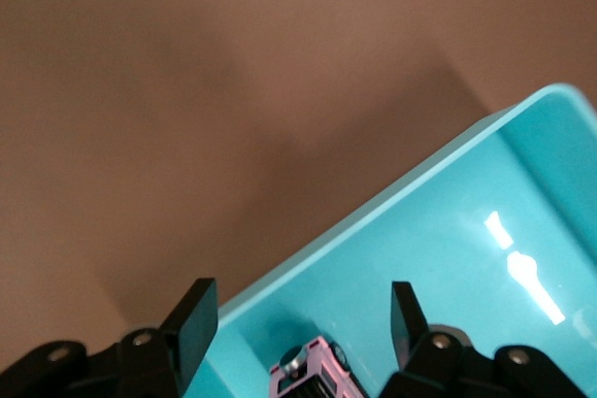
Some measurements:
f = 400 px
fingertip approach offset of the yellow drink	No yellow drink in this image.
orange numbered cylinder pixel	Not in frame.
